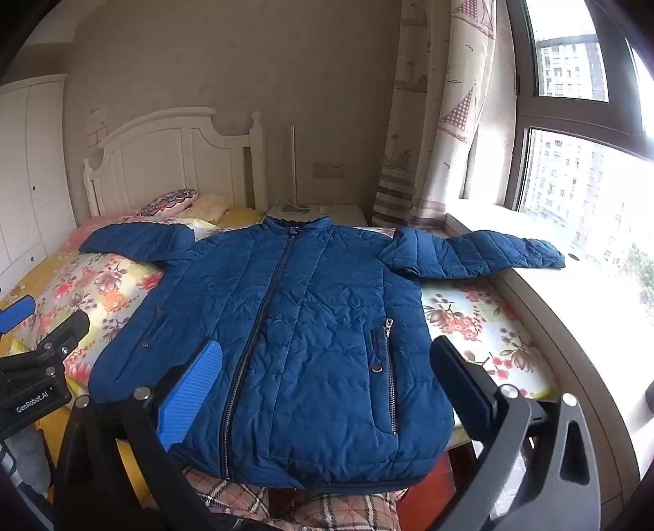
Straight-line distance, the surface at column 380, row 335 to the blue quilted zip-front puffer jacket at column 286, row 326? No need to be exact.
13 cm

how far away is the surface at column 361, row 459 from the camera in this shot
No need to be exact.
20 cm

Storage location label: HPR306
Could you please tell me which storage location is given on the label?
The storage location given is HPR306.

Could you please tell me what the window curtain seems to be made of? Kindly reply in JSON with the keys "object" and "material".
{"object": "window curtain", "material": "fabric"}

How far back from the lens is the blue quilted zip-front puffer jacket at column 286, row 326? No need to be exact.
34 cm

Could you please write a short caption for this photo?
A blue jacket lies spread across a bed in a bright bedroom.

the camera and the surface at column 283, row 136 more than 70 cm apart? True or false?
true

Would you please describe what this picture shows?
A blue quilted jacket is spread out on a bed with floral bedding in a bedroom beside a window, with black gripper arms in the foreground.

